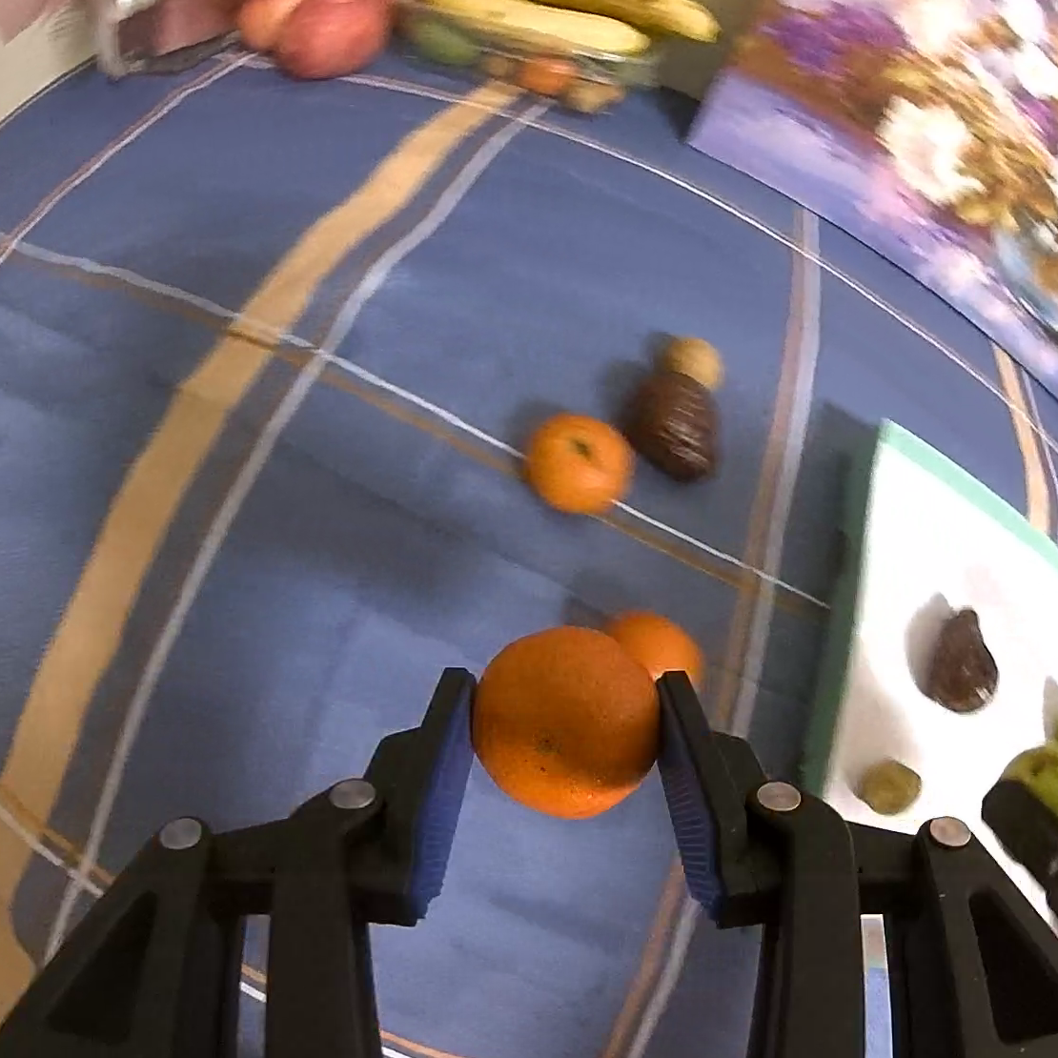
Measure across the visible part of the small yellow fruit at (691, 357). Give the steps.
Real size ~ 2.6 cm
Edges: (668, 346), (723, 373)
Apparent size = sqrt((723 - 668)**2 + (373 - 346)**2) = 61 px
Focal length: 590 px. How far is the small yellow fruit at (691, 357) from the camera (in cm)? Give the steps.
Distance from the camera = focal length * real size / apparent size = 590 * 2.6 / 61 = 25.1 cm
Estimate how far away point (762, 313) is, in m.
0.280
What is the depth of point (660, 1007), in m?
0.153
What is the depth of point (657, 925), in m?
0.166
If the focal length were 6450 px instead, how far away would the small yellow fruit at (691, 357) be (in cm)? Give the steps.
Distance from the camera = focal length * real size / apparent size = 6450 * 2.6 / 61 = 274.9 cm
